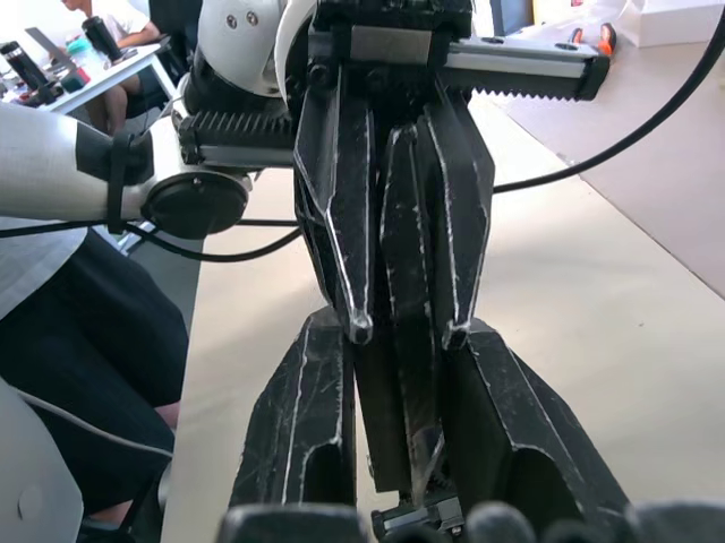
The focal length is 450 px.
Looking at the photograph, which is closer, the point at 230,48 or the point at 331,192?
the point at 331,192

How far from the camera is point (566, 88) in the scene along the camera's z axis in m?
0.112

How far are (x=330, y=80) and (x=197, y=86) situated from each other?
0.473 feet

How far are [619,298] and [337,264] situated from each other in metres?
0.260

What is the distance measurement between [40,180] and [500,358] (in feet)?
0.929

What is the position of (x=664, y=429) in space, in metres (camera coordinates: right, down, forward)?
(0.149, 0.080, 0.212)

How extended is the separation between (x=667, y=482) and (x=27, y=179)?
36.6cm

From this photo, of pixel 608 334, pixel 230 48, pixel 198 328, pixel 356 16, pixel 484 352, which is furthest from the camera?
pixel 198 328

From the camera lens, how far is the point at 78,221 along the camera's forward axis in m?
0.276

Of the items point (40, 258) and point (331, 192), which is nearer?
point (331, 192)

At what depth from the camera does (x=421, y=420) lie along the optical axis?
0.078 m

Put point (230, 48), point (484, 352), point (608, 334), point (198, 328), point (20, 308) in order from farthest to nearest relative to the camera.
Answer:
1. point (20, 308)
2. point (198, 328)
3. point (608, 334)
4. point (230, 48)
5. point (484, 352)

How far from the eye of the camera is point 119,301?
791mm

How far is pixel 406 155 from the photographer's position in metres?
0.084

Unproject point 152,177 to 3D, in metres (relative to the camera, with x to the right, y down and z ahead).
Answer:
(-0.124, -0.053, 0.260)

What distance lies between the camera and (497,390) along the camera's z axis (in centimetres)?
6.4

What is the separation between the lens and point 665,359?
23.7 cm

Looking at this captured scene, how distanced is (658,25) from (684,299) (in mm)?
394

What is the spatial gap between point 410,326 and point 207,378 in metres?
0.317

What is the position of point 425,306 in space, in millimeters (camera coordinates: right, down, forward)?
(11, 7, 78)

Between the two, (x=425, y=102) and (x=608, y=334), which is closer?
(x=425, y=102)

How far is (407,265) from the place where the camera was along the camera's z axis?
78 mm

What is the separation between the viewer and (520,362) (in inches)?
2.71
